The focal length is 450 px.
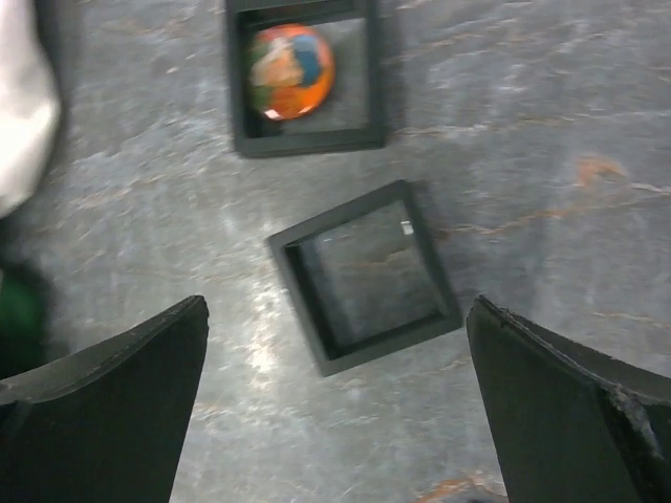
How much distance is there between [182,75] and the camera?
23.4cm

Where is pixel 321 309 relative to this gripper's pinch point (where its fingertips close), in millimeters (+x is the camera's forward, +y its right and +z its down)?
(74, -7, 11)

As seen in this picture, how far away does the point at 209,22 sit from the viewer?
0.753 feet

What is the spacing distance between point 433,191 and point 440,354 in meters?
0.077

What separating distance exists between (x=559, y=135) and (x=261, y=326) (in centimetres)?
16.7

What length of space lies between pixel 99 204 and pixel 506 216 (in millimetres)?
213

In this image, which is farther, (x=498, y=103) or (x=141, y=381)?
(x=498, y=103)

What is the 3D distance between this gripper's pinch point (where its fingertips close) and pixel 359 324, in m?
0.074

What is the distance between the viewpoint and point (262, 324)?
0.233 m

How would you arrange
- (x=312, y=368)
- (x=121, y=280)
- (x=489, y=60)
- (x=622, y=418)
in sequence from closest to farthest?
(x=622, y=418) → (x=489, y=60) → (x=312, y=368) → (x=121, y=280)

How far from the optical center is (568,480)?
8.3 centimetres

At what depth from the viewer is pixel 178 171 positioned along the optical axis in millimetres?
238

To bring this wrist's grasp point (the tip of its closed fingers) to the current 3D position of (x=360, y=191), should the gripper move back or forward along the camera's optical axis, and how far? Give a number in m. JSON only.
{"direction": "forward", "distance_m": 0.068}

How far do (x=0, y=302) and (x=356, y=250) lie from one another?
19.6cm

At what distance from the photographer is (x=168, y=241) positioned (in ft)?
0.795

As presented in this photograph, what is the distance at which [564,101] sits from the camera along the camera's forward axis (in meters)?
0.195

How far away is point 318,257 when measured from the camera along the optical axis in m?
0.224

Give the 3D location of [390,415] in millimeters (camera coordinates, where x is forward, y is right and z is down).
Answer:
(221, 27, 80)

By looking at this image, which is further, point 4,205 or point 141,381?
point 4,205

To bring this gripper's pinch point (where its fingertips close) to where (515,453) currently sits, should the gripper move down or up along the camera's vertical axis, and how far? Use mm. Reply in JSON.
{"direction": "down", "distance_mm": 32}

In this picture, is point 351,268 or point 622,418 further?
point 351,268

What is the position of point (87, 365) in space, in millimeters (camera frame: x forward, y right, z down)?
(89, -48, 22)

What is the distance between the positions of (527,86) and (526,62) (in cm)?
1.0

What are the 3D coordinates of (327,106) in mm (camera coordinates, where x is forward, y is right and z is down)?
(217, -4, -69)

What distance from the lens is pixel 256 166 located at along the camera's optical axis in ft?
0.749

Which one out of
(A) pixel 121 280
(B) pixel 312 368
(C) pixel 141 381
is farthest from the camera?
(A) pixel 121 280

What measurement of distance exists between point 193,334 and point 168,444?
0.102 feet
